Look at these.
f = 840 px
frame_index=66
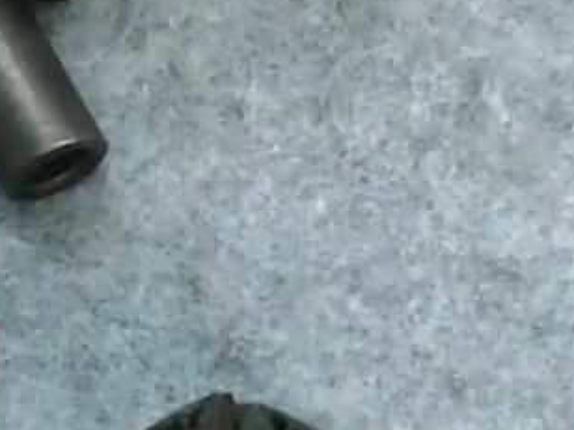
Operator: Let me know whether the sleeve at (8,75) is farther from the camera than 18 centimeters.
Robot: nope
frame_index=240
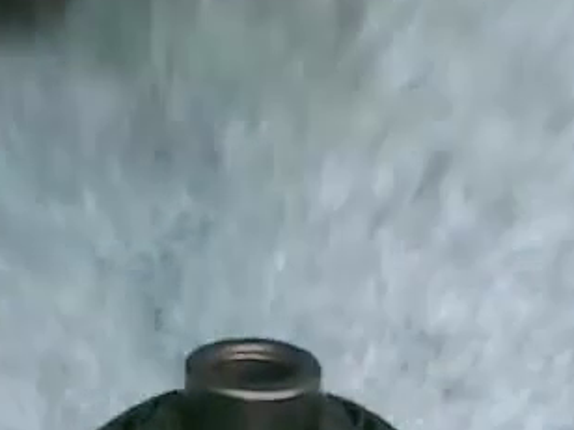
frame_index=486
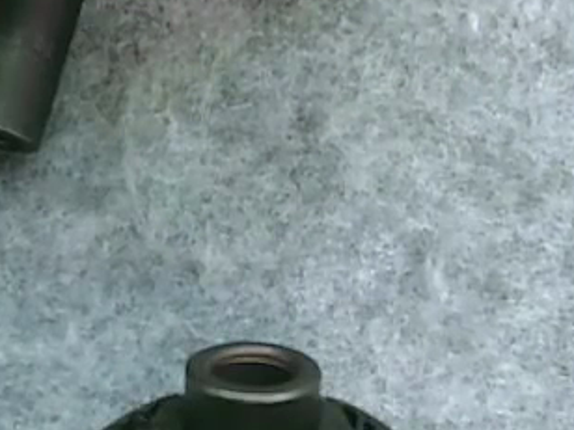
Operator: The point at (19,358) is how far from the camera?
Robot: 15.2 centimeters
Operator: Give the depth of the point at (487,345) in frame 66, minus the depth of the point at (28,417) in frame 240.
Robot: -2.3 centimeters
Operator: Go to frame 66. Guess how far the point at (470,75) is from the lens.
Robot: 14.3 centimeters
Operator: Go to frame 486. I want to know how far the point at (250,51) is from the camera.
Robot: 15.9 centimeters
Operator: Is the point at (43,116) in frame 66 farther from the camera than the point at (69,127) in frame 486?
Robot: nope
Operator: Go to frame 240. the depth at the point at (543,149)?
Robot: 14.5 centimeters
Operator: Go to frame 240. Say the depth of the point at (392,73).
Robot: 14.4 centimeters
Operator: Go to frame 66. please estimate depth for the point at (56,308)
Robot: 14.4 centimeters
